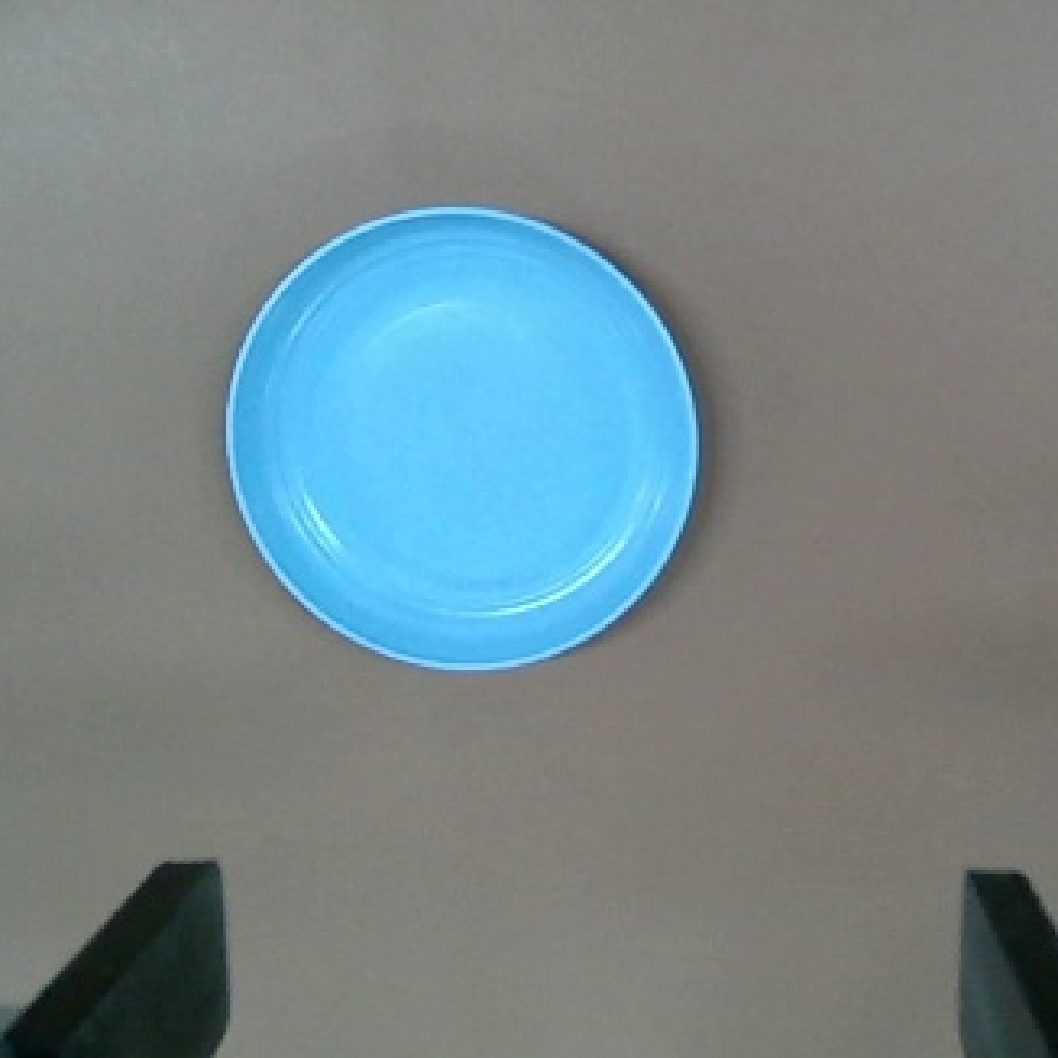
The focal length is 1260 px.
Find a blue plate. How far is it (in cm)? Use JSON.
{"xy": [461, 409], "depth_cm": 54.6}
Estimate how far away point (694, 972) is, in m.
0.597
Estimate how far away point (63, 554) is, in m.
0.565
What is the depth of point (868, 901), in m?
0.589
